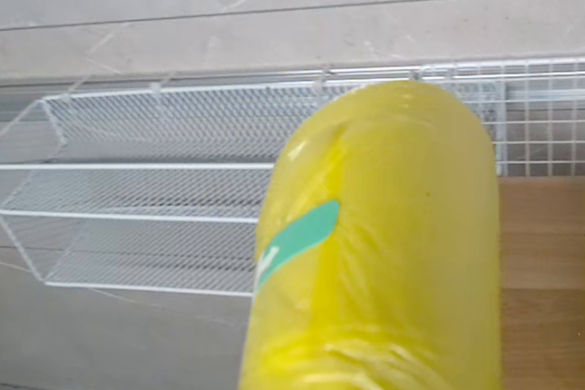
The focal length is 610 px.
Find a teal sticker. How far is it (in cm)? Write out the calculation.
Position in the image: (314, 224)
Endpoints: (256, 269), (338, 208)
Span in the image = sqrt((338 - 256)^2 + (269 - 208)^2) = 102 px
Real span ≈ 1.8 cm
Depth = focal length * real span / span in the image = 610 * 1.8 / 102 = 10.8 cm
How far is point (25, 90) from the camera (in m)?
0.583
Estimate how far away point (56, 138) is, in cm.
60.3
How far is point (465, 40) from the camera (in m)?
0.483
